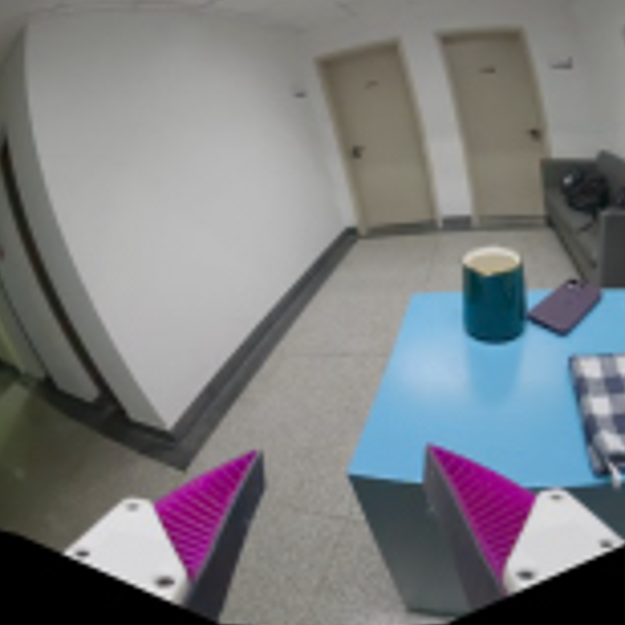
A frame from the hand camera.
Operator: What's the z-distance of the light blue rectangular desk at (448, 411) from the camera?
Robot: ~0.40 meters
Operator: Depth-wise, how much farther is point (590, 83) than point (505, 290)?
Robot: ~1.61 meters
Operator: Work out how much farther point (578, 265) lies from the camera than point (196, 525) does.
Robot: ~1.85 meters
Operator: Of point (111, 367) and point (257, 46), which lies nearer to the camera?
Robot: Point (111, 367)
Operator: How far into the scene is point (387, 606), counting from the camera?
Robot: ~0.82 meters
